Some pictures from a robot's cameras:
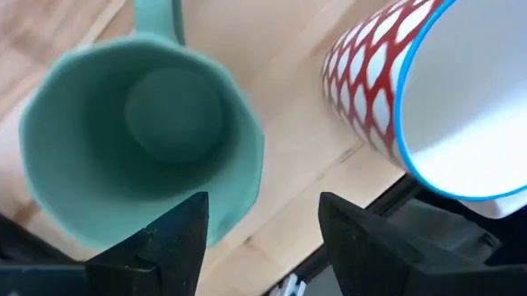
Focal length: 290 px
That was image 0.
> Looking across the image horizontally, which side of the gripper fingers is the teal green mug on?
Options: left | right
left
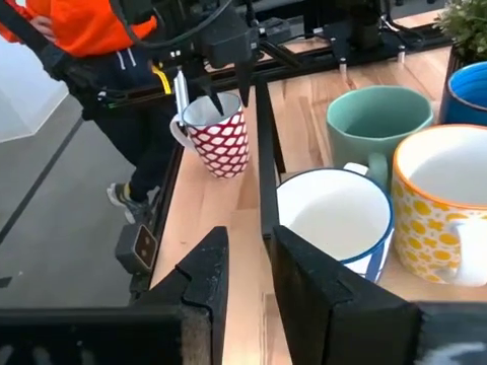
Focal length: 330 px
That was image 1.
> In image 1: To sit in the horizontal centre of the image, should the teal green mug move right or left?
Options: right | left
left
